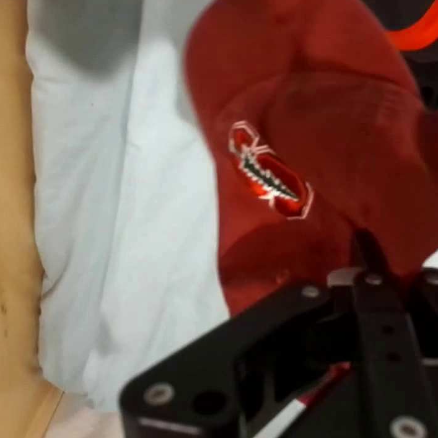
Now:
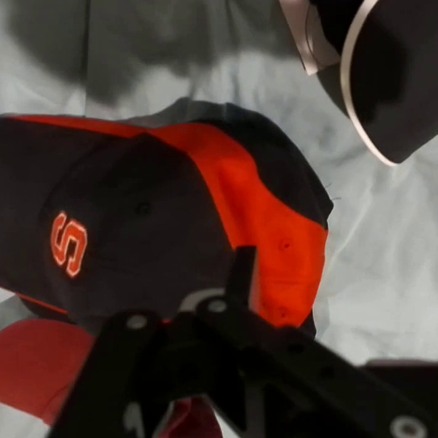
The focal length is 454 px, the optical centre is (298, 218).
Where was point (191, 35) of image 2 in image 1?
out of view
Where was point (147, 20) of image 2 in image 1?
out of view
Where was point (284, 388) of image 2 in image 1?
on the gripper
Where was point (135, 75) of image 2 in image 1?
out of view
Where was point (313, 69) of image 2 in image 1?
out of view
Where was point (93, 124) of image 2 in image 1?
out of view
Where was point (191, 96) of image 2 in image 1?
out of view
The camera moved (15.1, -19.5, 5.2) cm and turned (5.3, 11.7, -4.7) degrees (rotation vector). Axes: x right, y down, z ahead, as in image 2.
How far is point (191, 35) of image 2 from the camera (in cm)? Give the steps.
In image 1: out of view, so can't triangulate
Depth ≈ 30.5 cm
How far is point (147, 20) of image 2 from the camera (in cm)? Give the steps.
In image 1: out of view, so can't triangulate
Depth ≈ 29.5 cm
